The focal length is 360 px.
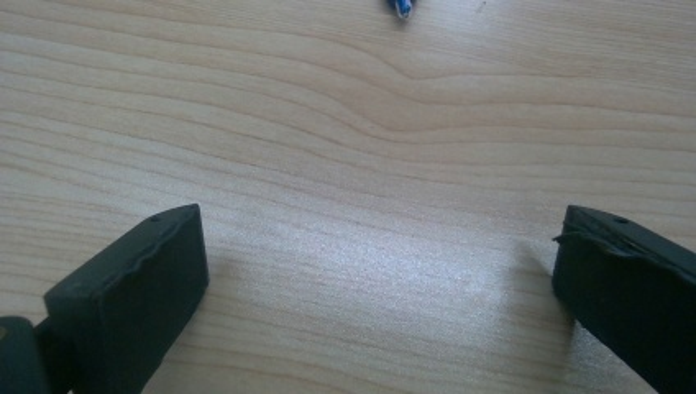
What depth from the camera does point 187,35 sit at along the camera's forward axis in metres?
0.140

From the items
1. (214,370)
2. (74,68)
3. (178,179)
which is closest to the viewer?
(214,370)

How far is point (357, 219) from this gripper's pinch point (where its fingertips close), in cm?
0.9

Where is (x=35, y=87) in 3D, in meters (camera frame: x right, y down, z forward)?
(-0.113, -0.039, 0.128)

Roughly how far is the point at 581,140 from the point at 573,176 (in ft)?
0.050

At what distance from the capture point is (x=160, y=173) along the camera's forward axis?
0.367 feet

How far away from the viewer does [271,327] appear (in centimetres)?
9.2

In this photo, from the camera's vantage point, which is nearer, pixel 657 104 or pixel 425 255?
pixel 425 255

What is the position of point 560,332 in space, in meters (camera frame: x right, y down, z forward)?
(0.055, 0.035, 0.091)

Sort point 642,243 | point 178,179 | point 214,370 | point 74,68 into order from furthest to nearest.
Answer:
point 74,68 → point 178,179 → point 214,370 → point 642,243

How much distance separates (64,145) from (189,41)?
5.8 centimetres

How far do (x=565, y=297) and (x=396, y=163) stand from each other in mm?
59

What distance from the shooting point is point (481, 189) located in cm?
11.0

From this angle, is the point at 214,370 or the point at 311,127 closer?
the point at 214,370

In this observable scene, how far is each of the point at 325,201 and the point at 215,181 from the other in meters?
0.035

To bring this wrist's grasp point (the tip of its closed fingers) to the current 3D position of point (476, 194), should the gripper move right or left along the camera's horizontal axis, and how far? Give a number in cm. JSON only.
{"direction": "right", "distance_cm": 3.1}

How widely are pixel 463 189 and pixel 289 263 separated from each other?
0.186ft

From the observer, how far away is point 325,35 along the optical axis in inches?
5.51

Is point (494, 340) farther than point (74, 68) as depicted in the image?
No

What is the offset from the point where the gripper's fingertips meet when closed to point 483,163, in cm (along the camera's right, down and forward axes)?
(3.5, -1.7, 0.1)

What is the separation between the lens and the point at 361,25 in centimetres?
14.2

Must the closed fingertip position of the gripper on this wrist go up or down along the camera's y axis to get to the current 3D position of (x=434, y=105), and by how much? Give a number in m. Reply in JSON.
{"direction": "up", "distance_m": 0.038}

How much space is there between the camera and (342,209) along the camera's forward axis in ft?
0.350

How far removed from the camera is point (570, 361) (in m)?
0.088

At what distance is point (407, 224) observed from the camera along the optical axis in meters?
0.105

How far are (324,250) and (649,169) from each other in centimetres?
10.6

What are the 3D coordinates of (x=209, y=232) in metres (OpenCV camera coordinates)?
(-0.040, 0.010, 0.104)
